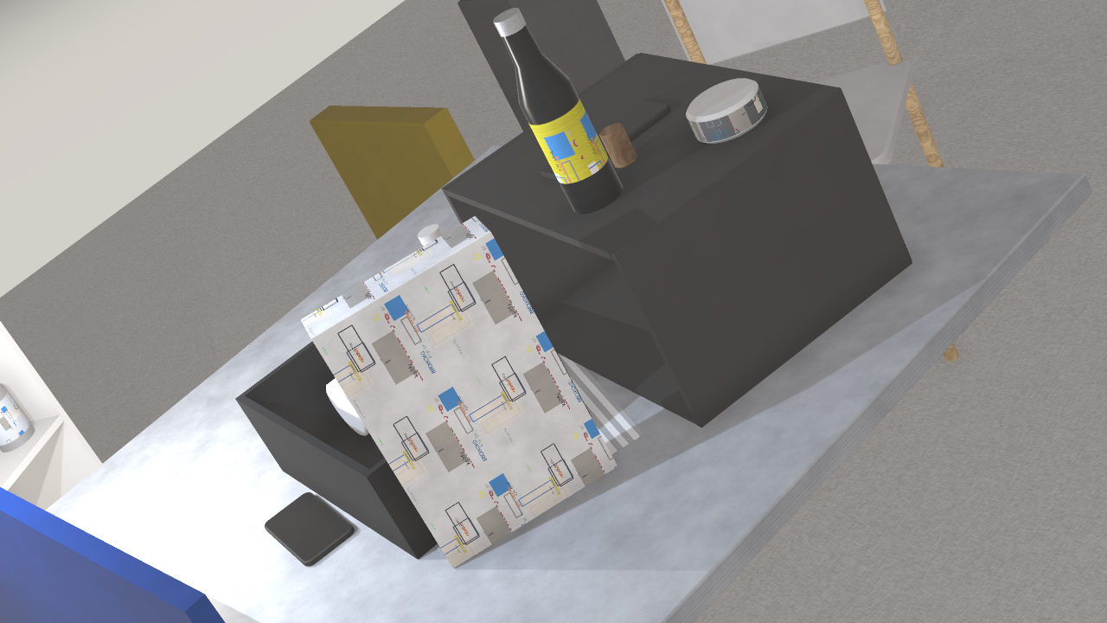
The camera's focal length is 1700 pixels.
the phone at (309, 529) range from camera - 2.01 meters.
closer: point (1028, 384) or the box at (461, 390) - The box at (461, 390).
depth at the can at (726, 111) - 1.82 meters.
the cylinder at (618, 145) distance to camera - 1.89 meters.
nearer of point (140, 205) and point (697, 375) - Point (697, 375).
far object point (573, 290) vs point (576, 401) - Point (573, 290).
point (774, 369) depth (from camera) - 1.86 meters.
